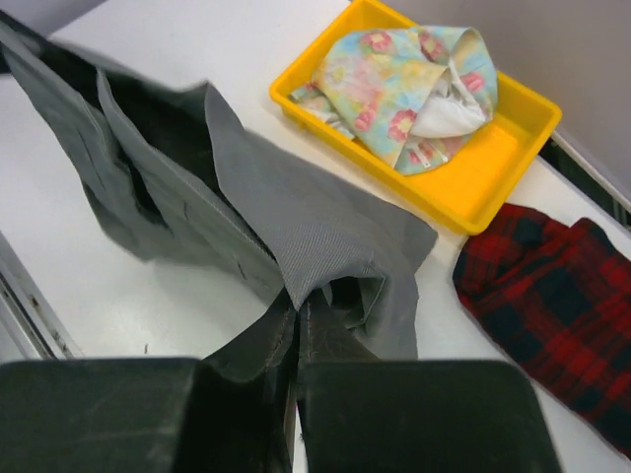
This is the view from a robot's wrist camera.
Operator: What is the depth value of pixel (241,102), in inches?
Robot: 25.3 in
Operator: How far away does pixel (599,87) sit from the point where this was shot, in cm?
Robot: 51.8 cm
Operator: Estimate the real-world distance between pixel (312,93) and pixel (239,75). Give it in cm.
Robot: 13.7 cm
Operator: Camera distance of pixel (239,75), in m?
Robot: 0.658 m
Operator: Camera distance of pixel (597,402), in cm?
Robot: 47.4 cm
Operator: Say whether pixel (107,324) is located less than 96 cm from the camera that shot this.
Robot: yes
